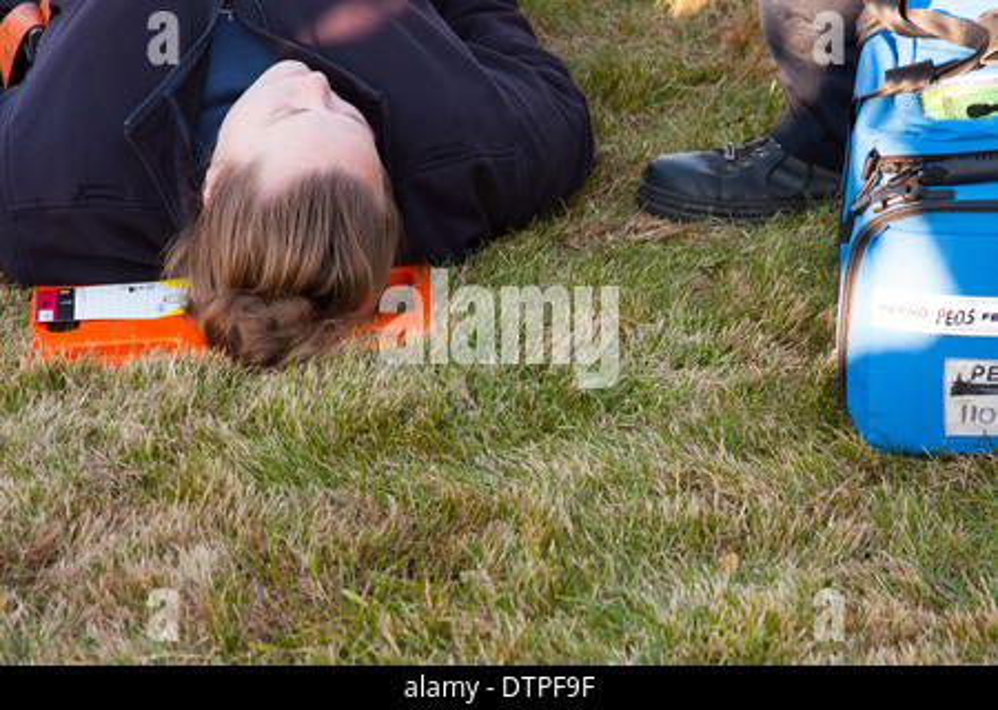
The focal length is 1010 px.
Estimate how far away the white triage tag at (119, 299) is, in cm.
244.6
